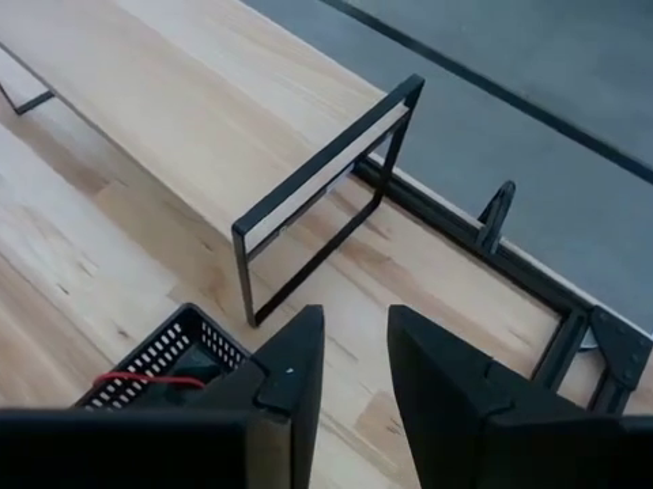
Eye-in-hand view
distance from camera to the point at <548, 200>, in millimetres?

Approximately 1664 millimetres

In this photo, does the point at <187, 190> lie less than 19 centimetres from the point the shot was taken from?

No

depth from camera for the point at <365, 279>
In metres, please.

Approximately 0.463 metres

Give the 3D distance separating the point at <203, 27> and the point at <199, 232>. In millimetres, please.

Approximately 200 millimetres

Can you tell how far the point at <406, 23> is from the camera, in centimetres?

Approximately 209.3 centimetres

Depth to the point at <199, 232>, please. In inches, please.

Approximately 18.5 inches

